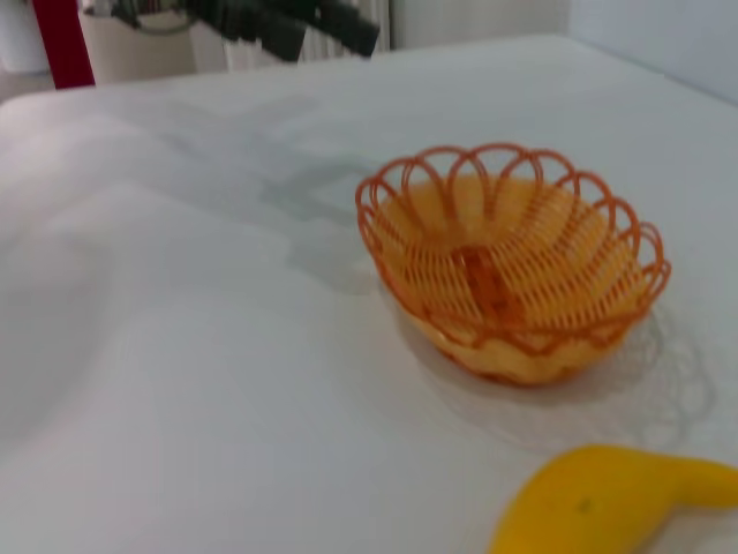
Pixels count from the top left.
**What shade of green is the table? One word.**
White

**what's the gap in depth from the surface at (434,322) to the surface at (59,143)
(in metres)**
0.286

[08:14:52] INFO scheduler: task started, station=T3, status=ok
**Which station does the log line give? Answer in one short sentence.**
The station in the log line is T3.

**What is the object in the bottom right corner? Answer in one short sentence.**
It is a yellow object that looks like a banana.

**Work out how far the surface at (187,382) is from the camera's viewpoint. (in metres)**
0.300

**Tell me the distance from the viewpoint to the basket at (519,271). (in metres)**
0.351

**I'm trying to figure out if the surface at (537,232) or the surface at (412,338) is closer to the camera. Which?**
surface at (412,338)

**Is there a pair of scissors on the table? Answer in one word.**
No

